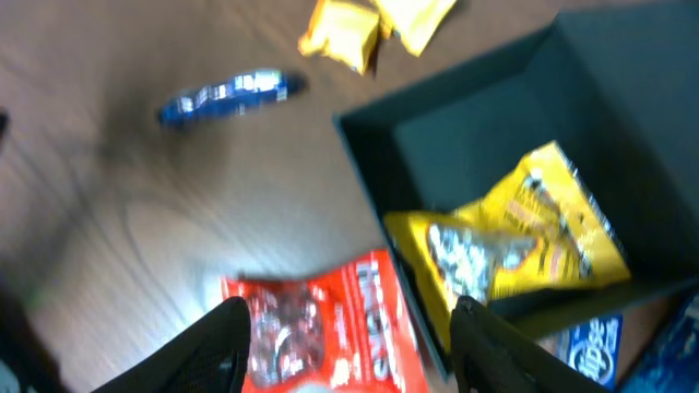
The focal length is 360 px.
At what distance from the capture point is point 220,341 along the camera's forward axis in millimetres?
74

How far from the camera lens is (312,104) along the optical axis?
35.2 cm

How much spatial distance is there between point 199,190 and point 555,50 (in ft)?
1.104

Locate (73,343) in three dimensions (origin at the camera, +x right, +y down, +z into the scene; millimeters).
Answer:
(-264, 144, 340)

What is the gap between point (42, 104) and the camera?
0.391 meters

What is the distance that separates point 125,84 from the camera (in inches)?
15.05

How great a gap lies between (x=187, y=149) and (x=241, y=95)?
0.270 feet

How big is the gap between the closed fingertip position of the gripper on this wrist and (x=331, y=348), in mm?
205

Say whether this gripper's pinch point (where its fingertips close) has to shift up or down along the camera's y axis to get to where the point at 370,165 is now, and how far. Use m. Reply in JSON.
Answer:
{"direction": "up", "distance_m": 0.062}

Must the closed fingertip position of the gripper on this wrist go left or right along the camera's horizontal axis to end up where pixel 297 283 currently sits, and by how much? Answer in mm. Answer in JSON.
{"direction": "left", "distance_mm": 44}

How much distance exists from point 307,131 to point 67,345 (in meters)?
0.312

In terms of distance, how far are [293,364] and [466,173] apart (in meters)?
0.220

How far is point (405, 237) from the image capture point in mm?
279

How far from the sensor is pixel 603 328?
0.884 ft

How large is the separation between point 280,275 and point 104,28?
1.136 feet

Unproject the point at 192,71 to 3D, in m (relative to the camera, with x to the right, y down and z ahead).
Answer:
(-0.163, -0.131, 0.375)

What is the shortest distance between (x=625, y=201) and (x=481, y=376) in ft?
0.862

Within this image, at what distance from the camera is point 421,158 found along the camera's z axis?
327 millimetres

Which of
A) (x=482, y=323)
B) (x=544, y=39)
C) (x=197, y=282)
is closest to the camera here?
(x=482, y=323)

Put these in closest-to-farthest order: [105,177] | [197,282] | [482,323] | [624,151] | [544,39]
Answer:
[482,323] < [624,151] < [544,39] < [197,282] < [105,177]

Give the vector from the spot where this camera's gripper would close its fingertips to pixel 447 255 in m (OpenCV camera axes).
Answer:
(0.078, 0.012, 0.180)

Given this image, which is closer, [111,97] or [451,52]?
[451,52]

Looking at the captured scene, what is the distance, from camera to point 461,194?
31.8 centimetres

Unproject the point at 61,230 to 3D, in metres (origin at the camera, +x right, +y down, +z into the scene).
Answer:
(-0.294, 0.037, 0.362)

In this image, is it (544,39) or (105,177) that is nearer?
(544,39)

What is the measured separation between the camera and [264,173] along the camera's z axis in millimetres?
345
